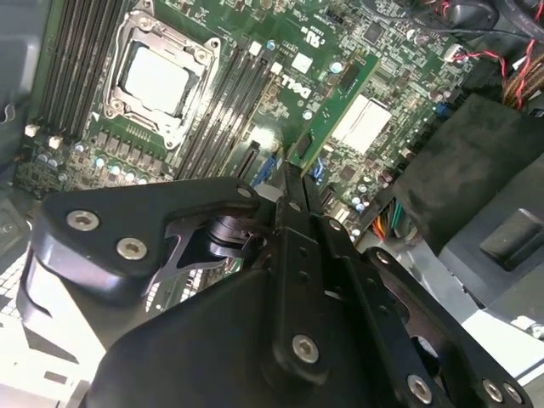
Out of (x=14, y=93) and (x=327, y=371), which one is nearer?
(x=327, y=371)

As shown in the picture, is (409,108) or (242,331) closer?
(242,331)

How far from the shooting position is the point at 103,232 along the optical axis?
74 millimetres

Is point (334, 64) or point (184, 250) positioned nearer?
point (184, 250)

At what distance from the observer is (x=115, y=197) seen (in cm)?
8.5

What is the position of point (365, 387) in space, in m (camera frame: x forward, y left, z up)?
(0.070, -0.020, -0.039)

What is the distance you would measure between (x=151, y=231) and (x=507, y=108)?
237 millimetres

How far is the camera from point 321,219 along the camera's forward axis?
132 mm

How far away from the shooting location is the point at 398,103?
28.1cm

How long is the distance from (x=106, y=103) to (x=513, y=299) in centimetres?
31.9

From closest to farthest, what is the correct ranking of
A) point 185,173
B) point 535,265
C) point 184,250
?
point 184,250 → point 535,265 → point 185,173

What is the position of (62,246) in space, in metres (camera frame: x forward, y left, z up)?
(0.068, 0.042, -0.009)

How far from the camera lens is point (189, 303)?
2.86 inches

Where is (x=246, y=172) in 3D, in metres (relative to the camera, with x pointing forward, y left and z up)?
(0.311, 0.023, 0.027)

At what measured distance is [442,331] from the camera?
0.321ft

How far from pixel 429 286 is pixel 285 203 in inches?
6.54

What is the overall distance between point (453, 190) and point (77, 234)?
0.222 metres

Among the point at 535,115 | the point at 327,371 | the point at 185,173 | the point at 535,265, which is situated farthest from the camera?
the point at 185,173

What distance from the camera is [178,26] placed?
0.255m

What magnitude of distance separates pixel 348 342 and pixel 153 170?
27.2 centimetres

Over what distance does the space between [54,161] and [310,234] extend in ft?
0.913

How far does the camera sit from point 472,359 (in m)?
0.089

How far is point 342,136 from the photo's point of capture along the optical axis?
0.286 m
